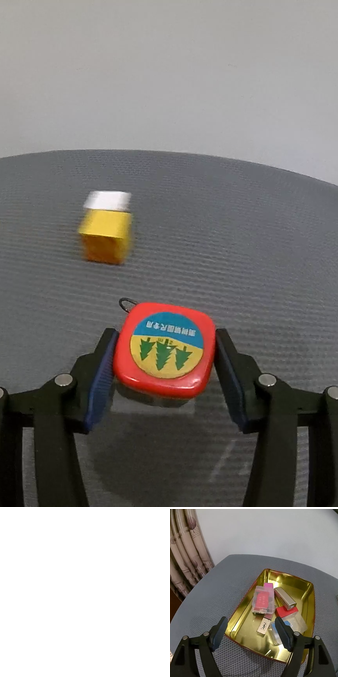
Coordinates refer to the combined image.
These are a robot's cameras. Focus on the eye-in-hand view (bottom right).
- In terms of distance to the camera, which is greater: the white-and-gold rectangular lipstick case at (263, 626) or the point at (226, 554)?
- The point at (226, 554)
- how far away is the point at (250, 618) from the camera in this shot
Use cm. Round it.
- About 20 cm
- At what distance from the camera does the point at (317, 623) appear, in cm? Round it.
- About 16 cm
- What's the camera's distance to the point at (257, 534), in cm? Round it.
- About 35 cm
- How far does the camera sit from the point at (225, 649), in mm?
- About 150 mm
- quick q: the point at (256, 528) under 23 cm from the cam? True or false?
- False
